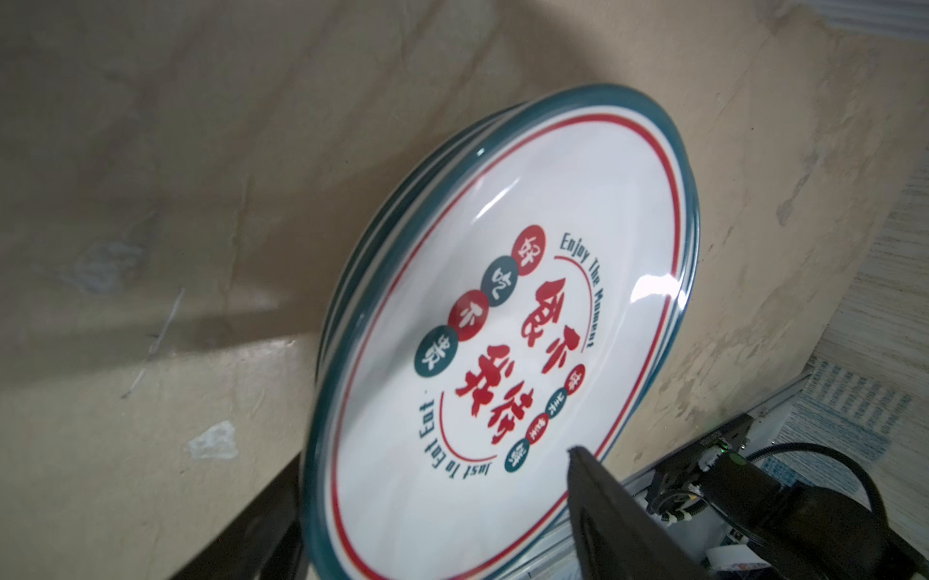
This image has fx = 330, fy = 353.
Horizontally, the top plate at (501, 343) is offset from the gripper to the right.
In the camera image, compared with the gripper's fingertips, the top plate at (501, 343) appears higher.
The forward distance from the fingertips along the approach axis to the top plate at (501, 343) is 56 mm.
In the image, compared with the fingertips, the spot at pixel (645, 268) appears higher.
